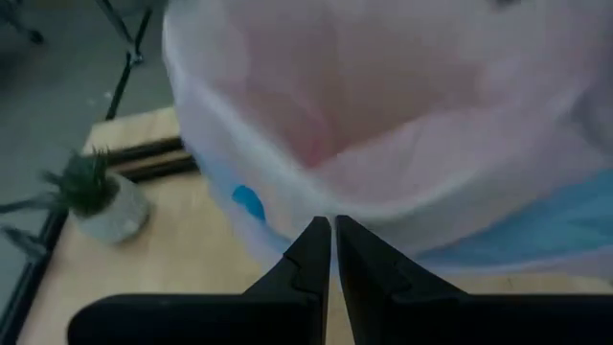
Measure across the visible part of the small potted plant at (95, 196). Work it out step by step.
Physical size: about 13.5 cm
Opposite edges: (68, 164), (129, 236)
Size in the image = sqrt((129 - 68)^2 + (236 - 164)^2) = 94 px
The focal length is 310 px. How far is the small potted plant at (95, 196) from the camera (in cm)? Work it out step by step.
Distance from the camera = focal length * physical size / size in the image = 310 * 13.5 / 94 = 44.5 cm
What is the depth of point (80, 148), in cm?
209.1
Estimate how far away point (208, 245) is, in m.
0.44
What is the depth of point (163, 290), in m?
0.42
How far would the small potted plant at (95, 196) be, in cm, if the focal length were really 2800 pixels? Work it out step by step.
Distance from the camera = focal length * physical size / size in the image = 2800 * 13.5 / 94 = 402.1 cm
